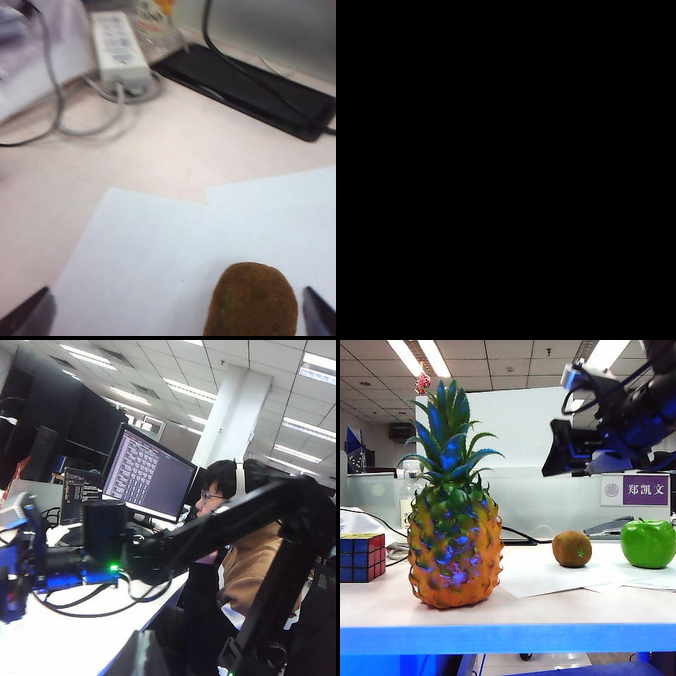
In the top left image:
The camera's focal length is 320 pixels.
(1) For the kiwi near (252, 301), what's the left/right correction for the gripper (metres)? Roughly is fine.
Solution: 0.03 metres to the right.
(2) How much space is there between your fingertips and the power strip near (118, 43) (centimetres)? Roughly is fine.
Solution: Approximately 42 centimetres.
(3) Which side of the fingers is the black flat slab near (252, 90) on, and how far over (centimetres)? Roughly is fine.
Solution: 6 centimetres to the right.
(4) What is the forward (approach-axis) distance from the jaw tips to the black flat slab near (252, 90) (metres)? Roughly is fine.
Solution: Approximately 0.37 metres.
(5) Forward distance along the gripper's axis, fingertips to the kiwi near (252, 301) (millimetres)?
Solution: Approximately 59 millimetres.
